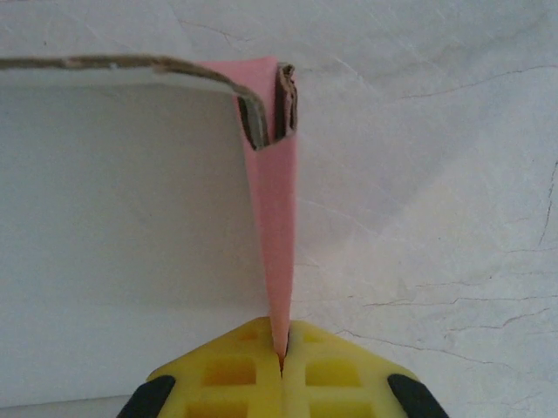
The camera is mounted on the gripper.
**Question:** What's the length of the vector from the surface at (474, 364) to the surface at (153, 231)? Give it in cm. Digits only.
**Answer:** 18.0

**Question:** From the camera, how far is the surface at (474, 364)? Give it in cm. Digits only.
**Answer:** 18.3

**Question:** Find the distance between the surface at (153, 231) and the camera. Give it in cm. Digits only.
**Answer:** 14.2

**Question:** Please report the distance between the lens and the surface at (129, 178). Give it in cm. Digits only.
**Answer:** 13.6

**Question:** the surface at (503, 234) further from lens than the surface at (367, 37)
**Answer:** Yes.

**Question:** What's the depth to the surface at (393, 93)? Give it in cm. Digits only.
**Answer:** 14.9

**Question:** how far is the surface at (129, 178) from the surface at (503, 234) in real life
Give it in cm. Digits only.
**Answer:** 18.0

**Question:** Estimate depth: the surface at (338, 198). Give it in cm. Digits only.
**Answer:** 15.4

